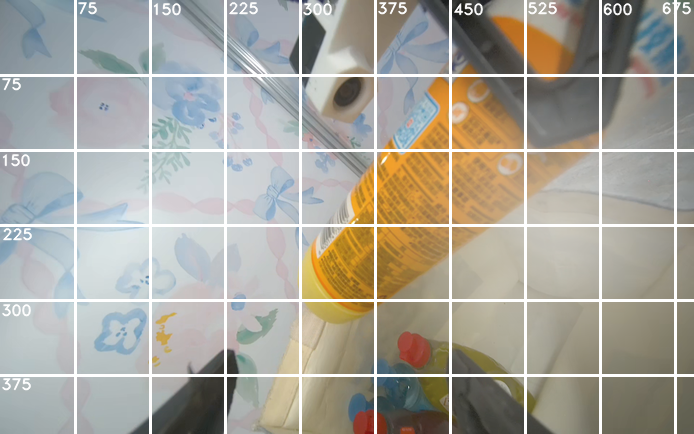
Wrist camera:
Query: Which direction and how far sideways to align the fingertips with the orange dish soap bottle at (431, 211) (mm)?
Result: right: 34
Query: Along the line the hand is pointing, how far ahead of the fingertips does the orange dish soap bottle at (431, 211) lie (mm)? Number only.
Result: 21
